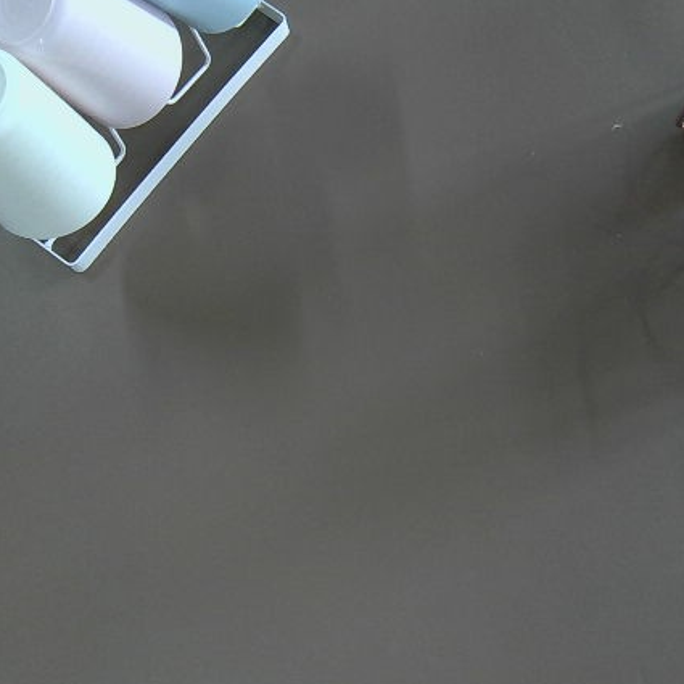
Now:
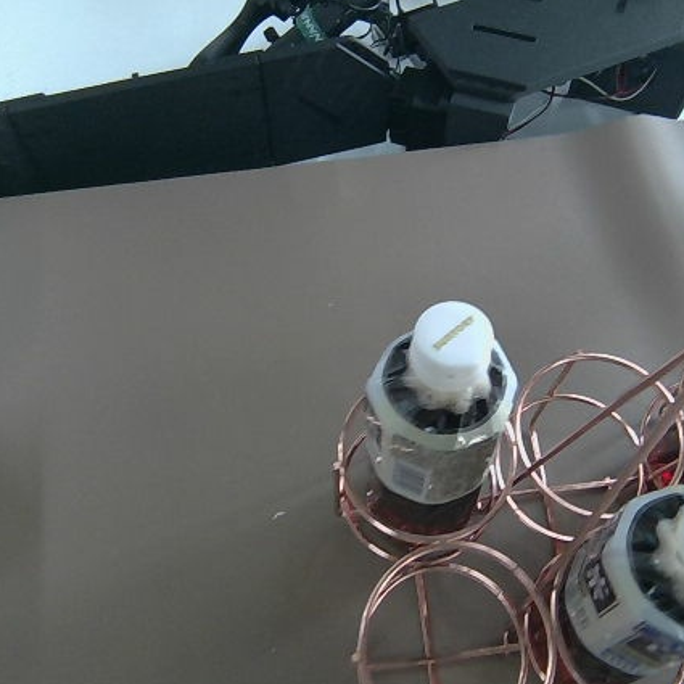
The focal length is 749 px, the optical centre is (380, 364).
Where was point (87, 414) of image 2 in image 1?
[431, 35]
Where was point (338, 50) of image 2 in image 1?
out of view
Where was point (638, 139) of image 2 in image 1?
out of view
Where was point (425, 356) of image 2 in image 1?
out of view
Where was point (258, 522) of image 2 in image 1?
[598, 131]
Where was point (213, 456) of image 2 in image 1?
[551, 74]
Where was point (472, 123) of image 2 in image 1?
out of view
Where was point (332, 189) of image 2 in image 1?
out of view
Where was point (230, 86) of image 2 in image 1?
out of view
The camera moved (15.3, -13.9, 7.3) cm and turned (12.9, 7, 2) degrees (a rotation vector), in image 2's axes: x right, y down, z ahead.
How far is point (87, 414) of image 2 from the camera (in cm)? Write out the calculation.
Match in image 1: (431, 35)
Lens distortion: small
Corrected for the turn = (431, 35) rotated by (-12.9, -7, -2) degrees = (331, 221)
Disparity in x = 331 - 87 = 244 px
Pixels from centre = 331 - 380 = -49 px
Depth = (focal length · move right - pixels from centre · move ahead) / disparity = (749 · 15.3 - (-49) · 7.3) / 244 = (11459.7 - (-357.7)) / 244 = 11817.4 / 244 = 48.4 cm
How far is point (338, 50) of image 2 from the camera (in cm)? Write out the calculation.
Match in image 1: out of view, so can't triangulate
Depth by eye ≈ 57.5 cm
